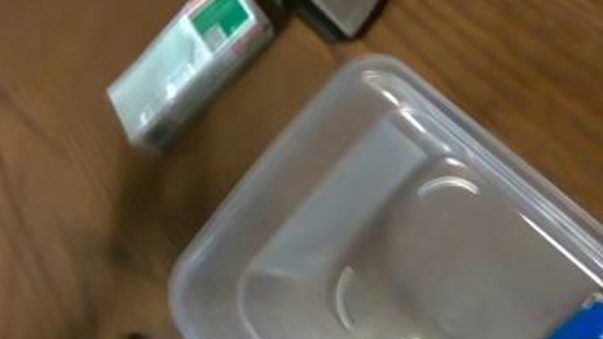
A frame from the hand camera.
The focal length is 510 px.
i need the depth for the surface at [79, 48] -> 44.0 centimeters.
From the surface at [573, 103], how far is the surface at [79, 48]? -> 37.8 centimeters.
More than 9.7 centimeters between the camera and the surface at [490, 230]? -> Yes.
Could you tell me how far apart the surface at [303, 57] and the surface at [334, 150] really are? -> 13.6 centimeters.
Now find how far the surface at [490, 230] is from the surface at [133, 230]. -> 24.3 centimeters.
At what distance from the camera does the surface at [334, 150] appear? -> 20.1 centimeters.
